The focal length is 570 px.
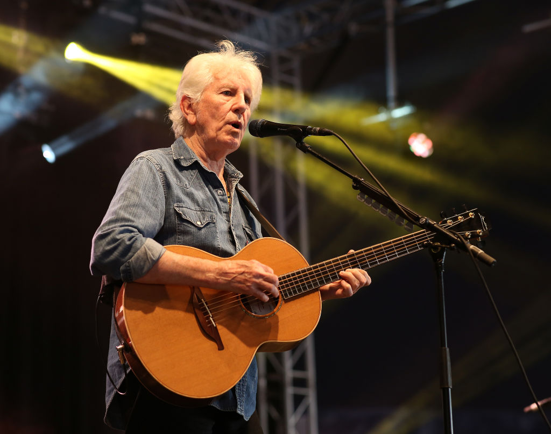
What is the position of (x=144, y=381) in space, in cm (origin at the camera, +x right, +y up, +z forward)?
(-48, -61, 212)

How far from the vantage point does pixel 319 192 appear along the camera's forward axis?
8.65 meters

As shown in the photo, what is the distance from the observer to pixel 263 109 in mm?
7879

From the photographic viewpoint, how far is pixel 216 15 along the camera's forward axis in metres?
7.39

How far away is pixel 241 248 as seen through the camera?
103 inches

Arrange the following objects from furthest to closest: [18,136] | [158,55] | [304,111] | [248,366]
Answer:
1. [304,111]
2. [158,55]
3. [18,136]
4. [248,366]

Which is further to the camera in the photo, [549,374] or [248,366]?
[549,374]

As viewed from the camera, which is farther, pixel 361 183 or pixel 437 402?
pixel 437 402

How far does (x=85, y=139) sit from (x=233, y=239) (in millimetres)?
4016

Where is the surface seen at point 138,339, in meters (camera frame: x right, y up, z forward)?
(-0.51, -0.45, 2.11)

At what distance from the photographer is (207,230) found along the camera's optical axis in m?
2.46

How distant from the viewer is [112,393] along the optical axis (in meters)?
2.28

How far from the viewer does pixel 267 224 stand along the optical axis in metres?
2.99

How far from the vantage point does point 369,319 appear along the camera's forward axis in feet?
26.2

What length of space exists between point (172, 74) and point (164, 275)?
5.30 metres

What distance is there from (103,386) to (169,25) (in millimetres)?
4578

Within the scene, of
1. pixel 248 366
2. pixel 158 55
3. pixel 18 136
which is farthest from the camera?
pixel 158 55

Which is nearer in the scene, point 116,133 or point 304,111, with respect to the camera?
point 116,133

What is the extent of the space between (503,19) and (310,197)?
3.56 metres

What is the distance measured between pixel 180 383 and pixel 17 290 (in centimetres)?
400

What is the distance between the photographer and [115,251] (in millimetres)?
2119

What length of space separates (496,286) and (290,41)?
166 inches

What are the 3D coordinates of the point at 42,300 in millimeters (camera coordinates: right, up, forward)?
(-2301, -830, 5660)
